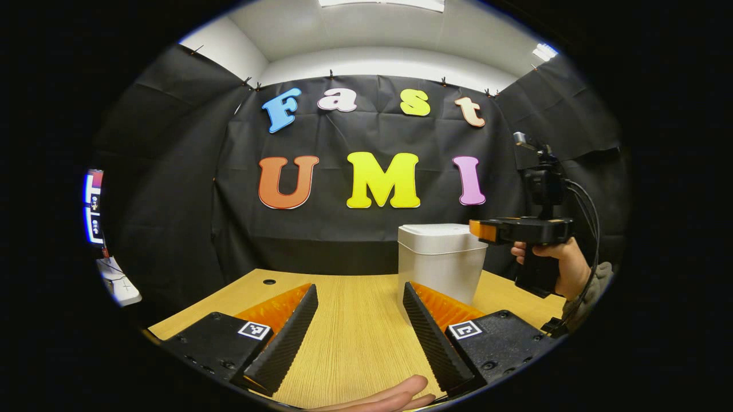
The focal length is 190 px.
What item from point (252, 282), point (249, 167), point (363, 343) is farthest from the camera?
point (249, 167)

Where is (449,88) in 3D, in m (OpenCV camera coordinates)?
(0.583, -0.940, 0.880)

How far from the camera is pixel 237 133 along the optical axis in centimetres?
69.6

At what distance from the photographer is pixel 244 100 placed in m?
0.719

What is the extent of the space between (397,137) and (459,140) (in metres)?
0.361

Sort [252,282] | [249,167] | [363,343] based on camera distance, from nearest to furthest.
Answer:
1. [363,343]
2. [252,282]
3. [249,167]

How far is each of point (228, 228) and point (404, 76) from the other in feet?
4.648

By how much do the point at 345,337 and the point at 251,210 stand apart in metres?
0.681

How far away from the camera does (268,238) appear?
70.4cm

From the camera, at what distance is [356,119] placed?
2.723 ft

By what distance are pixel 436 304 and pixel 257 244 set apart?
2.593 feet

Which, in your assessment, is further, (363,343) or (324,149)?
(324,149)

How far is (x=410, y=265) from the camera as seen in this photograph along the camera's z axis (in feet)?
1.212

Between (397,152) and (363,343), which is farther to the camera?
(397,152)

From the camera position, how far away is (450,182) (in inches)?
32.36

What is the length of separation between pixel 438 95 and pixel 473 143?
435mm

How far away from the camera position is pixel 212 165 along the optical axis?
2.029 feet

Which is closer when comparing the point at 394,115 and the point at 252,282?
the point at 252,282

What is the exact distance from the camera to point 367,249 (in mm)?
767

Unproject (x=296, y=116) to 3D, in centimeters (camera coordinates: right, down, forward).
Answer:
(-35.9, -56.4, 80.2)

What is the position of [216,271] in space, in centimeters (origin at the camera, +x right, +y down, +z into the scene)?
(-69.0, 32.4, 59.6)

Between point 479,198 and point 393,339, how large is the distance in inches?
32.39

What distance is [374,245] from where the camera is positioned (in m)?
0.771
